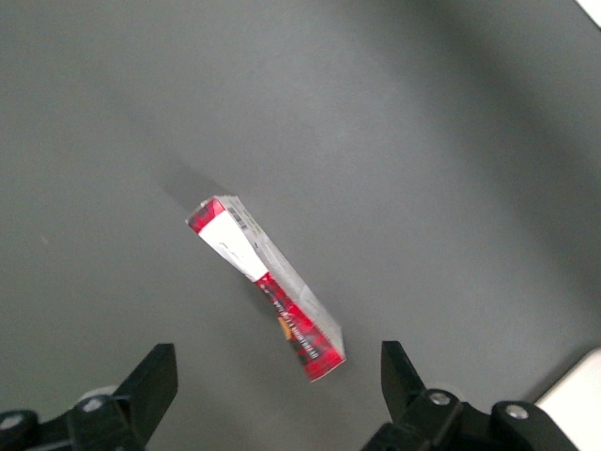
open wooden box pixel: not in frame
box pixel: 265,287
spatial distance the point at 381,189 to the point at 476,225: 4.9 inches
